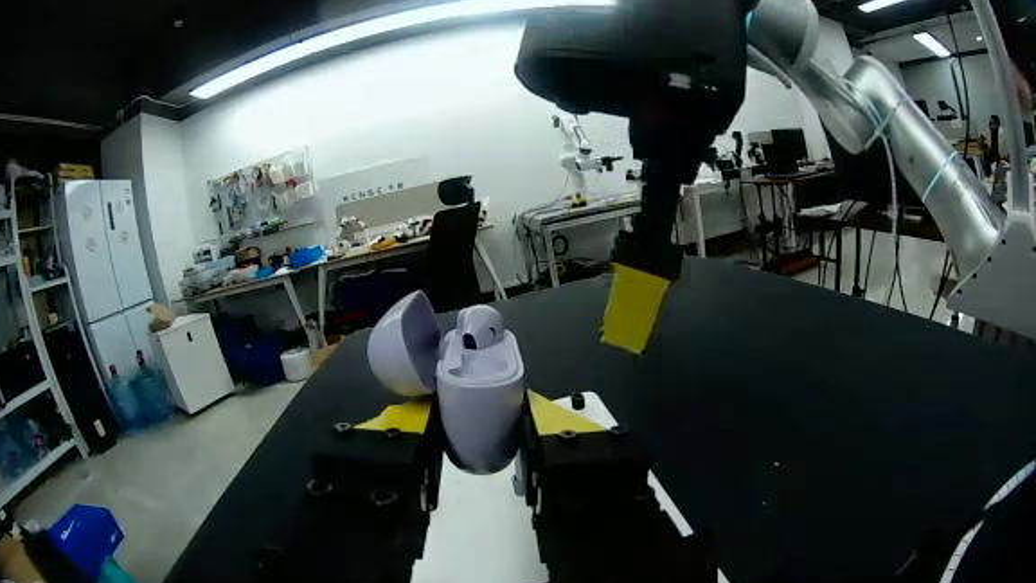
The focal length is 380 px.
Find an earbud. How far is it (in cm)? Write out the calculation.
Position in the image: (479, 324)
Opposite edges: (457, 332), (502, 321)
Size in the image = sqrt((502 - 457)**2 + (332 - 321)**2) = 46 px
True size ~ 1.4 cm
Distance = focal length * true size / size in the image = 380 * 1.4 / 46 = 11.6 cm
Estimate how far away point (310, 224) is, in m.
3.032
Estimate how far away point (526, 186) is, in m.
3.111
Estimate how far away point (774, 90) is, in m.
3.070
